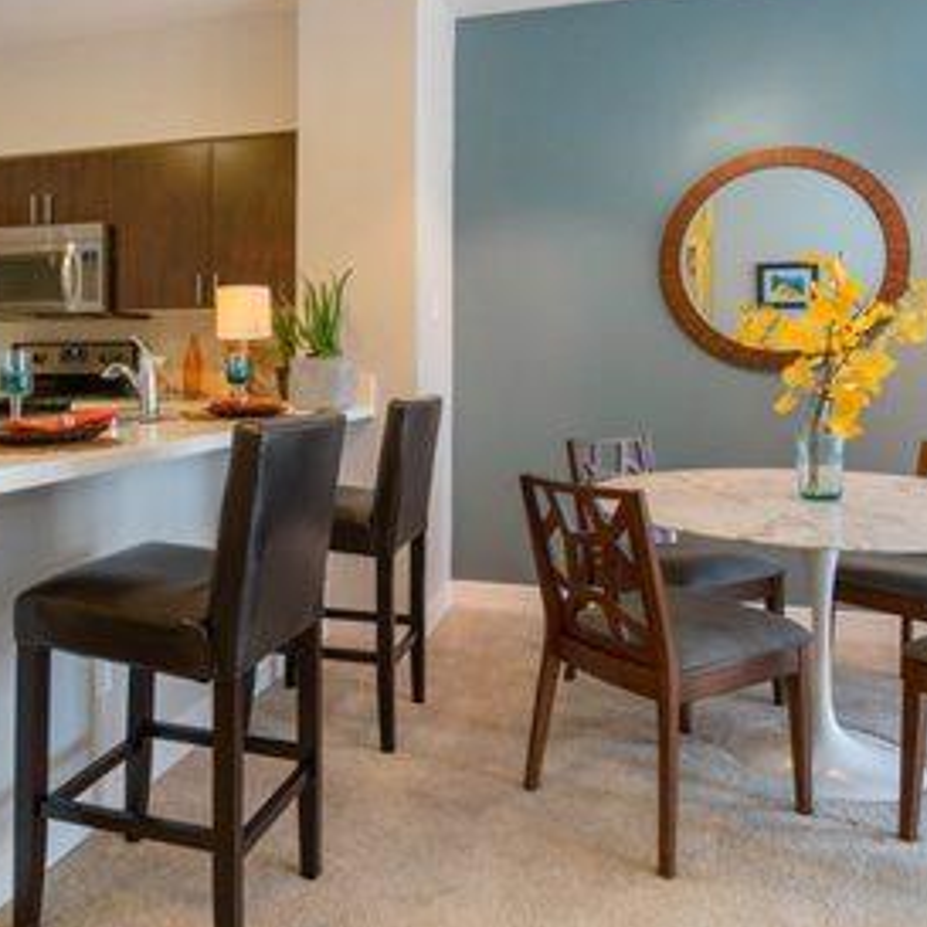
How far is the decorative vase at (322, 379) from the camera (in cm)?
329.5
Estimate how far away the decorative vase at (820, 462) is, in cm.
233.0
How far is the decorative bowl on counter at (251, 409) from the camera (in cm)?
266.7
